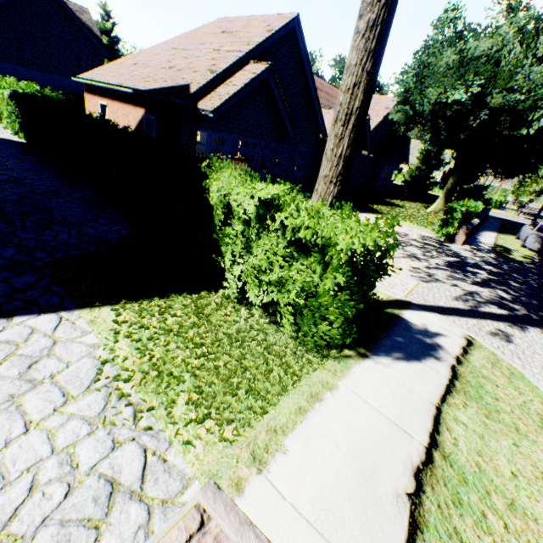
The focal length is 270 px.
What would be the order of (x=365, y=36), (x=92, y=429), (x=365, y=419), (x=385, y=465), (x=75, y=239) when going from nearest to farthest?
(x=92, y=429), (x=385, y=465), (x=365, y=419), (x=365, y=36), (x=75, y=239)

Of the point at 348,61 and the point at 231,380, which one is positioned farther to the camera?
the point at 348,61

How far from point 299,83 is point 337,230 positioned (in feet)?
47.1

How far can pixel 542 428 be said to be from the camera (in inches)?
156

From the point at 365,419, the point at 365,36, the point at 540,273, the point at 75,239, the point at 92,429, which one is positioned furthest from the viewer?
the point at 540,273

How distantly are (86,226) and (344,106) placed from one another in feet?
21.3

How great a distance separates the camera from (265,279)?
14.6 feet

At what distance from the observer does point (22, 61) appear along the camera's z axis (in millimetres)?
27328

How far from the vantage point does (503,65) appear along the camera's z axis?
1739 cm

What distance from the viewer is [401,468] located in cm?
300

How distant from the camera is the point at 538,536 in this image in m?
2.69

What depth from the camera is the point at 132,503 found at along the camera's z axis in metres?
2.34

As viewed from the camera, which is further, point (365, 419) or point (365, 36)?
point (365, 36)

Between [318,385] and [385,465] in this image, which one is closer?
[385,465]

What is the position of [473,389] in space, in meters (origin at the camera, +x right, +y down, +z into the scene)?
(3.29, 1.91, 4.41)

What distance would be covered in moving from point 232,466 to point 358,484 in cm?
129

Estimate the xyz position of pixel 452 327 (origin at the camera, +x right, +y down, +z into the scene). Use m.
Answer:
(4.03, 1.25, 6.04)

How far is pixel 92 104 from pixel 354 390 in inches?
787

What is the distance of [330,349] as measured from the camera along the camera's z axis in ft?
14.4

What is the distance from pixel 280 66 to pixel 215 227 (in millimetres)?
12073

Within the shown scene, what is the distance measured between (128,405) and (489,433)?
4664 mm

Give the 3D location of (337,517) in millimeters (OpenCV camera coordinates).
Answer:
(602, 2249, 2486)

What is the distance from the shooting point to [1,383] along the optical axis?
2998mm
